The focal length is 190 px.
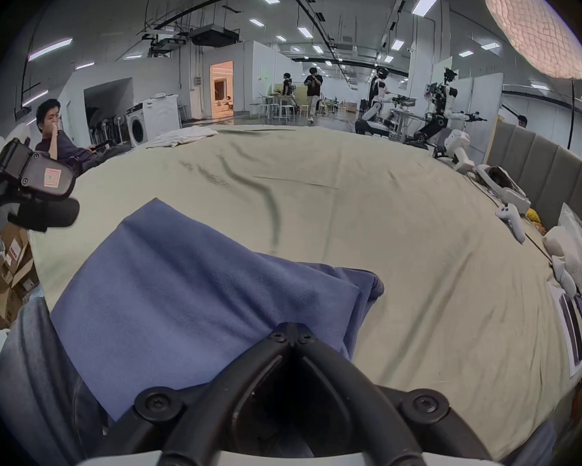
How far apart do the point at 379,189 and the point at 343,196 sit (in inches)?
3.52

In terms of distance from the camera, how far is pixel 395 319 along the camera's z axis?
13.1 cm

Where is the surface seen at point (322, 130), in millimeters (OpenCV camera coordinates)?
(145, -481, 816)

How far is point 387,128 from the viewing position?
121.24 inches

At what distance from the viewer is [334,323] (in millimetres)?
108

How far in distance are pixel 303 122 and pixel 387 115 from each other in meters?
2.08

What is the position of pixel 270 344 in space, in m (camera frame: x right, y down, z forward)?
(-0.010, 0.050, 0.078)

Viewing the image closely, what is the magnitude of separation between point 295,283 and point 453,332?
15.1cm

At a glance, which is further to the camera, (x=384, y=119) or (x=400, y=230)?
(x=384, y=119)

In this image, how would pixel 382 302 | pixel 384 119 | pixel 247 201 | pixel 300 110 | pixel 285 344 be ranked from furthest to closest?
pixel 300 110
pixel 384 119
pixel 247 201
pixel 382 302
pixel 285 344

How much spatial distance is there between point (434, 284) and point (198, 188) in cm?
35.1

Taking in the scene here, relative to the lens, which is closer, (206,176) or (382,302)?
(382,302)

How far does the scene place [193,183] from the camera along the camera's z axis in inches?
12.04

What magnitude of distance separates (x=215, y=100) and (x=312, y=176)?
766.9 centimetres

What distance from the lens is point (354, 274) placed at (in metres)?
0.14

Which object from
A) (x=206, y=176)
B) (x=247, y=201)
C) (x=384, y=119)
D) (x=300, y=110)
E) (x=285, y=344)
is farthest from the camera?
(x=300, y=110)

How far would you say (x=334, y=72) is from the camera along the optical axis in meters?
4.66

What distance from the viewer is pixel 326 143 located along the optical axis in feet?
1.88

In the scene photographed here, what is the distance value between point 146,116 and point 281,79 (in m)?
5.40

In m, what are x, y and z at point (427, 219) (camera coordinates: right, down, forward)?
(0.211, -0.023, 0.252)

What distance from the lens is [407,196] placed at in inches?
12.09

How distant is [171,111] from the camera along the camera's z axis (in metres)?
1.92
